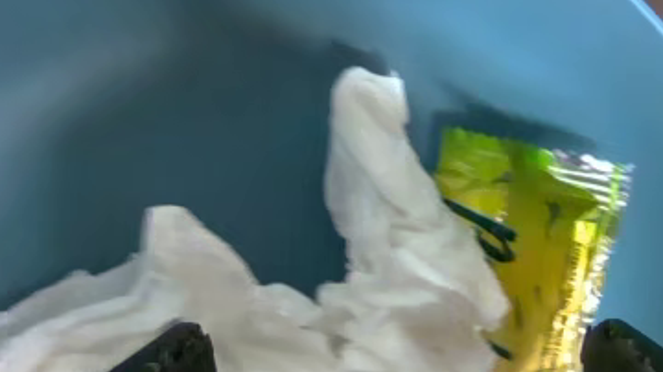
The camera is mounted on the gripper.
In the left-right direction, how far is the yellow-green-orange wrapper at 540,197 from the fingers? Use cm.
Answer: right by 3.0
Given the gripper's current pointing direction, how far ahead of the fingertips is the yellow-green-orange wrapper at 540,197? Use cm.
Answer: 3.3
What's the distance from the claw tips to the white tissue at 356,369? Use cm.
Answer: 1.9
